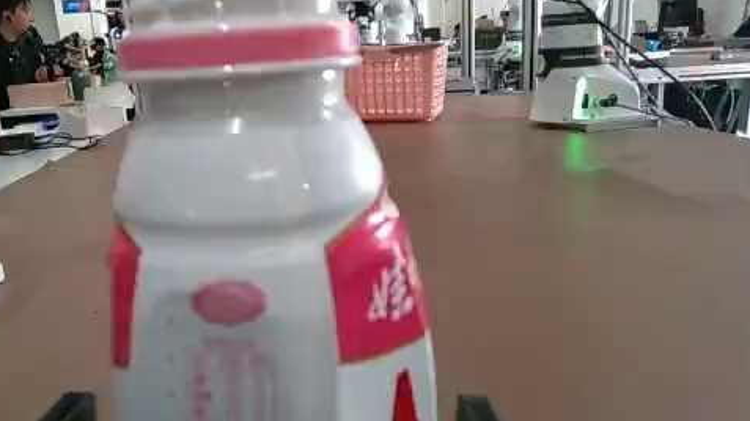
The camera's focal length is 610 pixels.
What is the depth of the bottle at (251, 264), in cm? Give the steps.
Actual span ≈ 5.0 cm
Edge pixels: (110, 273), (413, 254)
Span in pixels = sqrt((413 - 110)^2 + (273 - 254)^2) = 304 px
Distance from the camera = focal length * actual span / span in pixels = 610 * 5.0 / 304 = 10.0 cm
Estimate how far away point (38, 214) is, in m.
0.76
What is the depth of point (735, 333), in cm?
36.4
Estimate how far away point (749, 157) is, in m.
0.81
